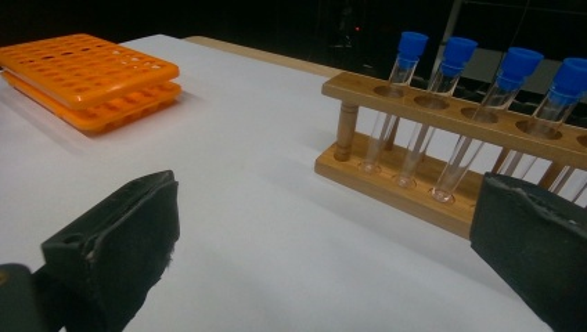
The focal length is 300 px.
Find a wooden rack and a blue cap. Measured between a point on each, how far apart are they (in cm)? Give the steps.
Wooden rack: pixel (357, 89), depth ≈ 21.5 cm
Blue cap: pixel (522, 58), depth ≈ 15.6 cm
Difference in the image plane ≈ 7.4 cm
Depth difference = 21.5 − 15.6 = 5.9 cm
Total distance = √(difference in the image plane² + depth difference²) = √(7.4² + 5.9²) = 9.5 cm
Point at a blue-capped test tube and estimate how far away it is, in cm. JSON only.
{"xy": [413, 42], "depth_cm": 18.4}
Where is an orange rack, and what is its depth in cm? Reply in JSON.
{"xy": [100, 83], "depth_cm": 31.7}
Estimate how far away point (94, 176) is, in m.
0.267
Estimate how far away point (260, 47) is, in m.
1.672
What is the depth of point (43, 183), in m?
0.259
